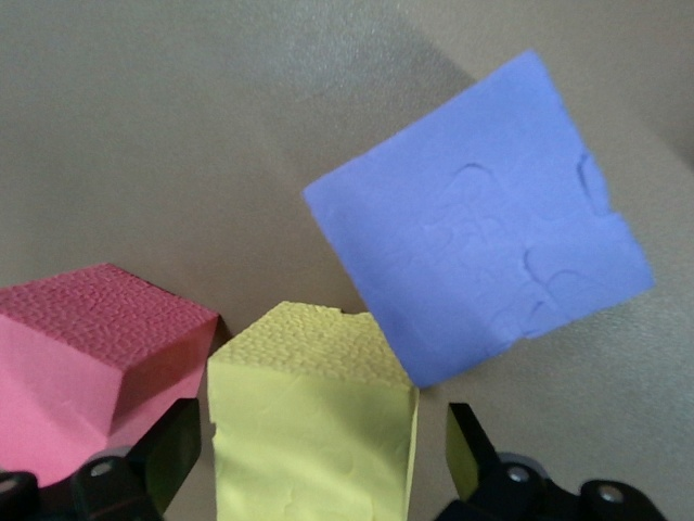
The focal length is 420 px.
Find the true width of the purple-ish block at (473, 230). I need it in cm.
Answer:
6.0 cm
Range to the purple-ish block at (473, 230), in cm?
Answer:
It's about 9.8 cm away.
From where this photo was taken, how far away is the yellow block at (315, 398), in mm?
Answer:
Maybe 115 mm.
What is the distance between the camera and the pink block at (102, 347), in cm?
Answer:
Roughly 13.5 cm.
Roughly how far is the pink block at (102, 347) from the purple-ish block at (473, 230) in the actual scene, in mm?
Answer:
Best guess: 120 mm.
